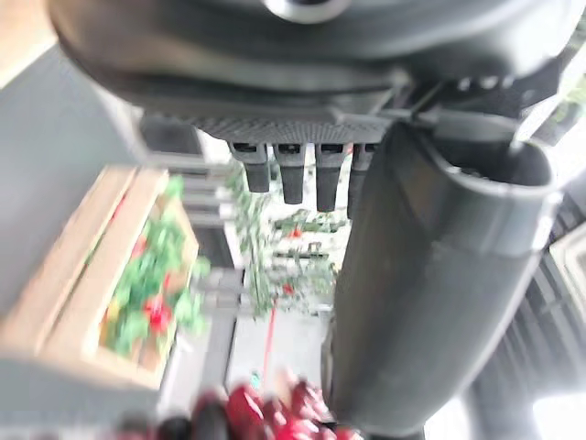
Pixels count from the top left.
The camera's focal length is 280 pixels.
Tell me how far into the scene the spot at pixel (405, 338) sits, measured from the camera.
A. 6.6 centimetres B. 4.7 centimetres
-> A
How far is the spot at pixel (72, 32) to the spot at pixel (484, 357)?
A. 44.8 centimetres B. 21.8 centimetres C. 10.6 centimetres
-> C
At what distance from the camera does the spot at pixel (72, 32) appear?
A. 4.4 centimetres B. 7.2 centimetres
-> A
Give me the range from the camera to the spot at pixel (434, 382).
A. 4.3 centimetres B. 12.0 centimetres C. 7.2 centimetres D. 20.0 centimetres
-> C
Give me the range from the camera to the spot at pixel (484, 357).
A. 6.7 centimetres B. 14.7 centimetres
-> A
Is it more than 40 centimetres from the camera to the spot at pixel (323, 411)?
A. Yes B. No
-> B
